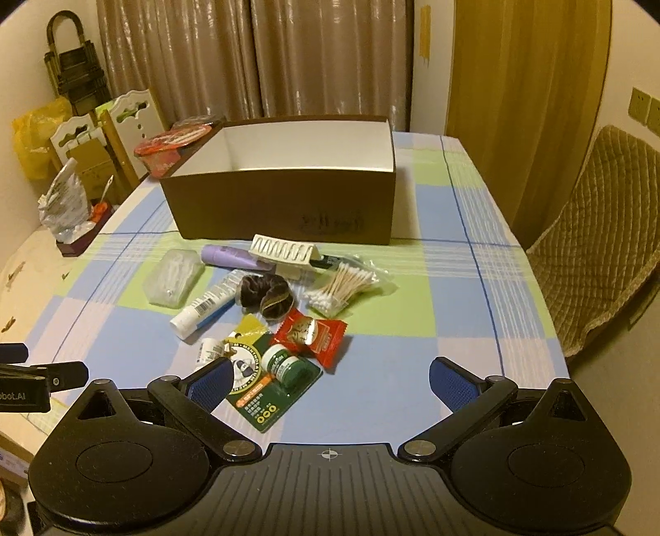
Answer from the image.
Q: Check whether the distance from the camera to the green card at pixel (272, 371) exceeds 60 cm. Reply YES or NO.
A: NO
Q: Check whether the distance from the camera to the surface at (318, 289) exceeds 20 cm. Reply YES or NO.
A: YES
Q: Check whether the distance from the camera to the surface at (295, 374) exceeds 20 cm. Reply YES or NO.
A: YES
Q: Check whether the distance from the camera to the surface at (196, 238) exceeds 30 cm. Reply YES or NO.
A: YES
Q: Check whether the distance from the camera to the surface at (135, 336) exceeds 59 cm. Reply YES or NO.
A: NO
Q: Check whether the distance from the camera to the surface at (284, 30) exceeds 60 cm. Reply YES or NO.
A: YES
